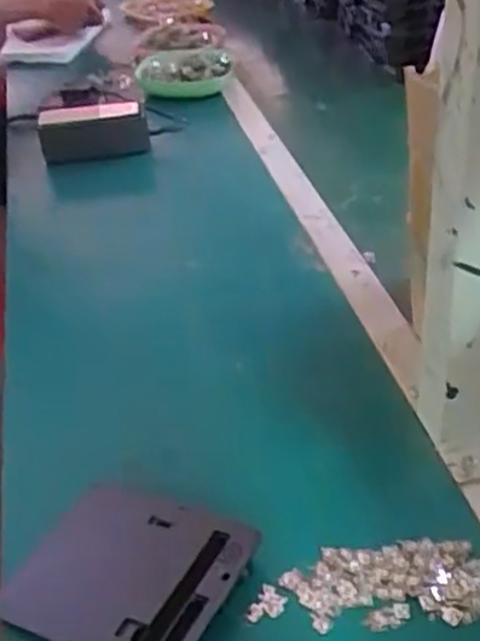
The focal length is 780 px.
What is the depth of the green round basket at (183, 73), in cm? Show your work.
Edges: (135, 77), (232, 70)
Real size ≈ 13.9 cm
Size in pixels = √((232 - 135)² + (77 - 70)²) = 97 px
Distance = focal length · real size / size in pixels = 780 · 13.9 / 97 = 111.8 cm
